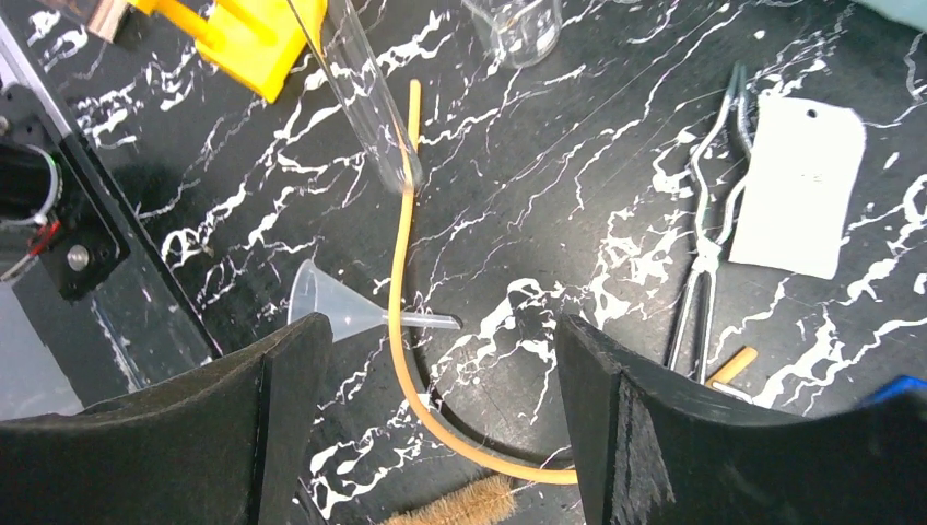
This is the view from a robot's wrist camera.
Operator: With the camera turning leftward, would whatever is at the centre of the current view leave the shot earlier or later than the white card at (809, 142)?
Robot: later
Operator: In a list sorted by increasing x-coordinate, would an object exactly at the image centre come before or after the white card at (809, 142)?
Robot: before
